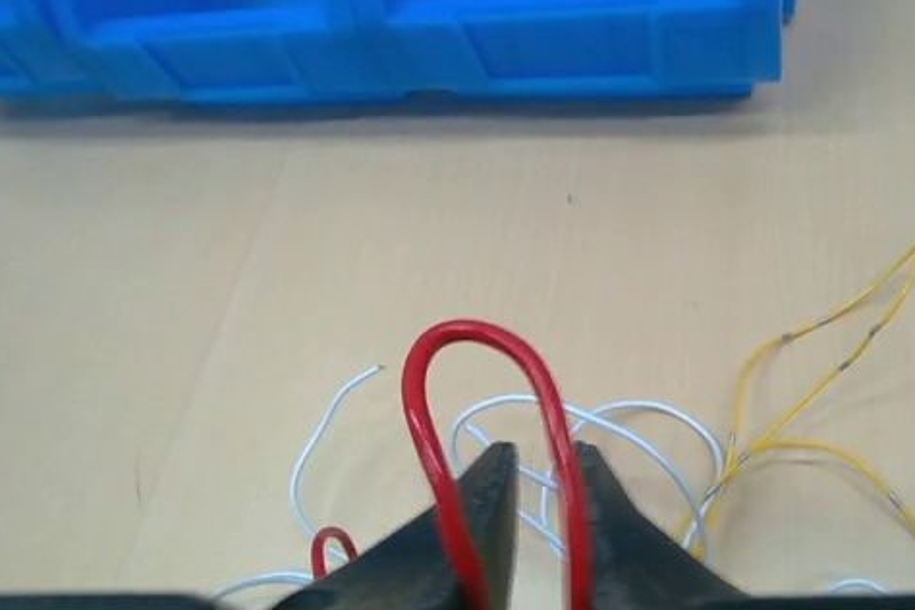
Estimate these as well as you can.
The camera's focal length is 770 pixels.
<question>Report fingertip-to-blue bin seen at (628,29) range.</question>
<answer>0.173 m</answer>
